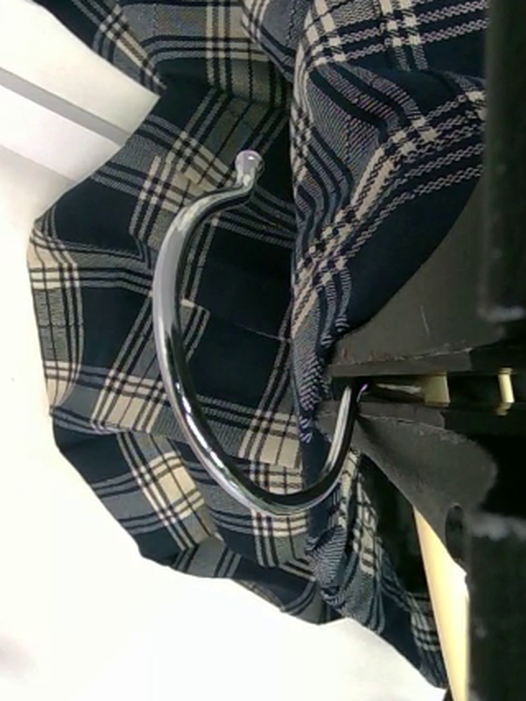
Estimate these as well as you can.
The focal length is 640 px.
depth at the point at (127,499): 47.7 cm
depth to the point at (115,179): 37.1 cm
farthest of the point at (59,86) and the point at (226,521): the point at (226,521)
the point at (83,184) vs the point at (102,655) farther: the point at (102,655)
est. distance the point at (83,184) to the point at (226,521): 22.9 cm
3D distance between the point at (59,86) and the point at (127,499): 27.0 cm
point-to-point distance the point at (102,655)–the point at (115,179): 39.7 cm
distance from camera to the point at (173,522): 47.2 cm
